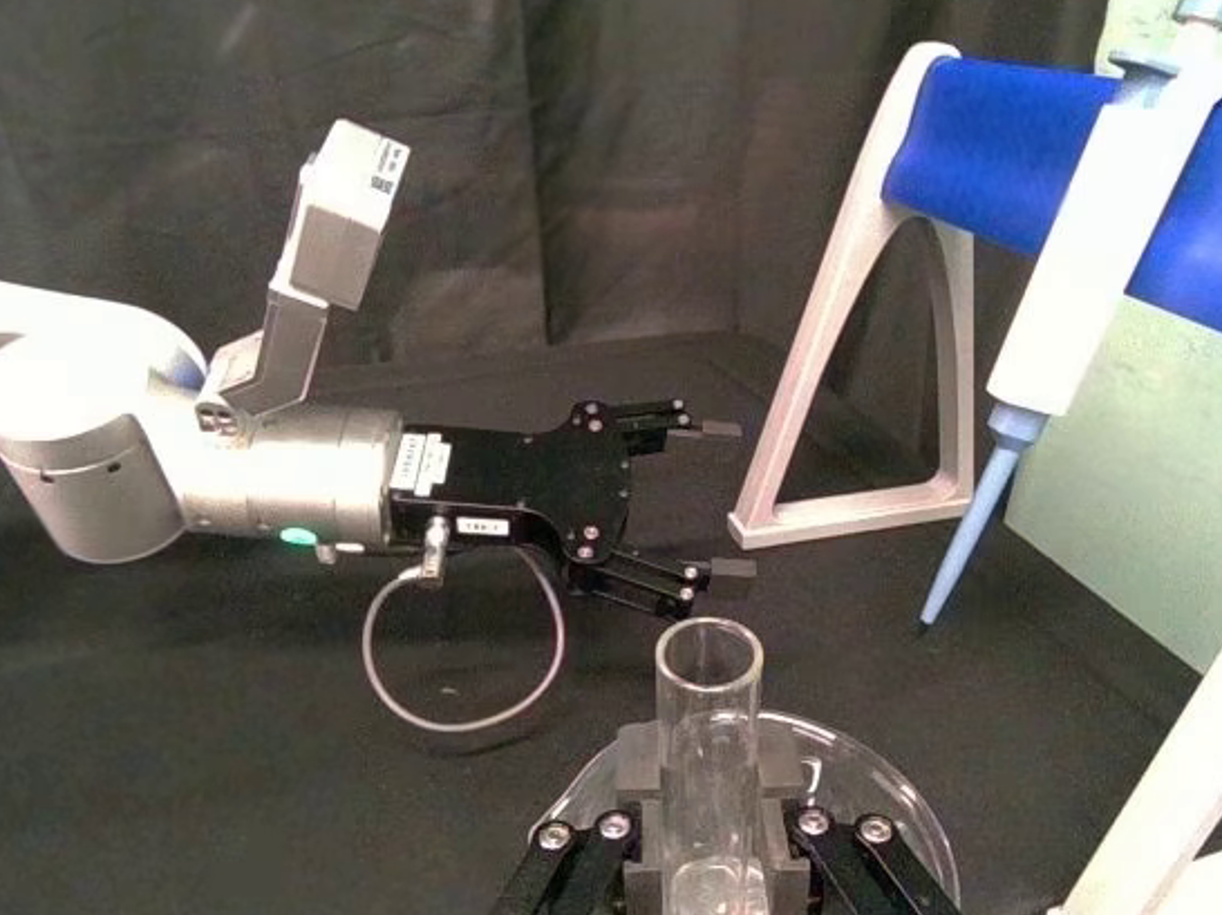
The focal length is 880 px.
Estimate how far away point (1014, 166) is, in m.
0.365
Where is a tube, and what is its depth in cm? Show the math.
Pixel: (708, 656)
Edges: (661, 774), (757, 774)
Span in the image = 757 - 661 = 96 px
True span: about 1.5 cm
Depth = focal length * true span / span in the image = 880 * 1.5 / 96 = 13.8 cm
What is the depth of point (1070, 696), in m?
0.431
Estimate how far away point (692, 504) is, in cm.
57.2
